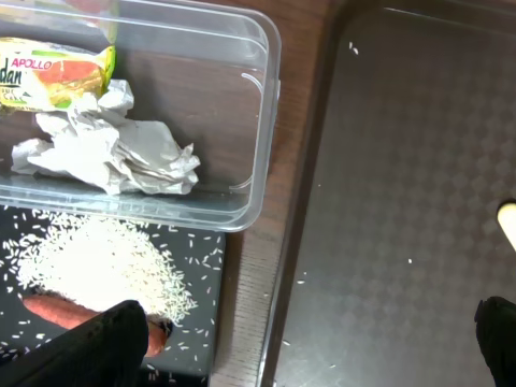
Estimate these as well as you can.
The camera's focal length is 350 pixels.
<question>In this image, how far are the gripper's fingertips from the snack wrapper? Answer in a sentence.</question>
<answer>It measures 12.2 inches.</answer>
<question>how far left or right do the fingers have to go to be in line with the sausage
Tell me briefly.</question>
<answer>8.4 inches left or so.</answer>
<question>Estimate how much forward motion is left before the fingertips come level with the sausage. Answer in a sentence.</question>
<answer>The sausage is 6.3 inches ahead.</answer>
